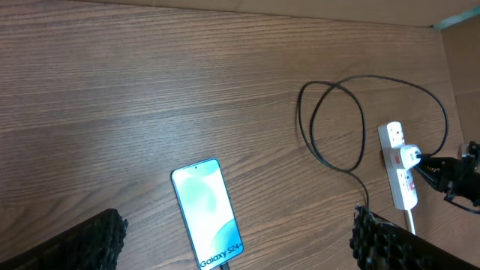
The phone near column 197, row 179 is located 0.281 m from the end effector's fingertips.
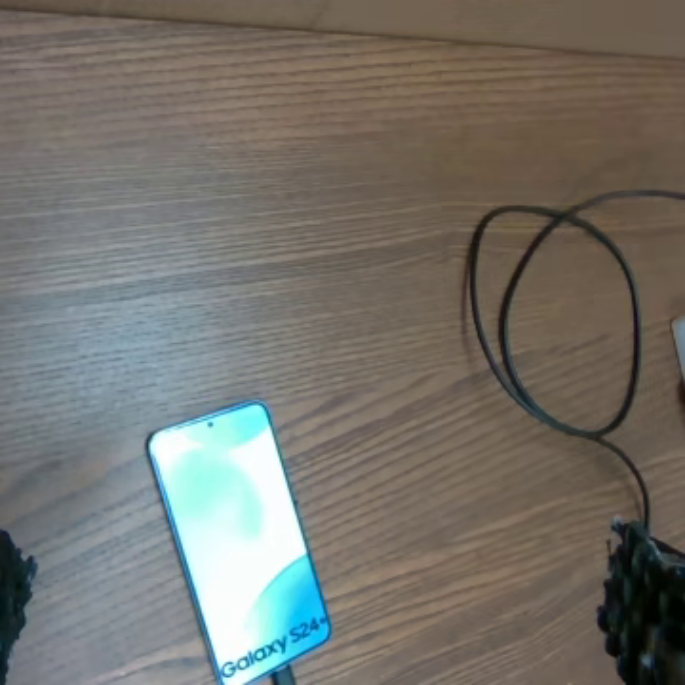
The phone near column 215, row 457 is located 0.281 m from the end effector's fingertips.
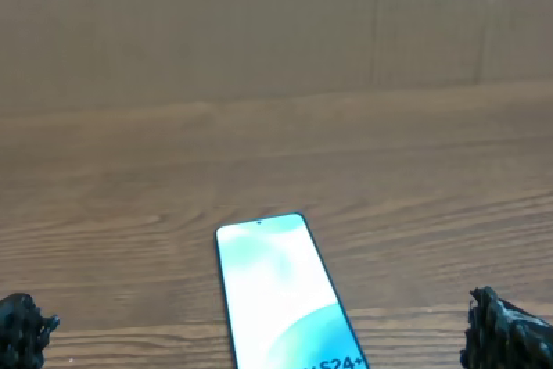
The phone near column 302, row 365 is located 0.187 m from the end effector's fingertips.
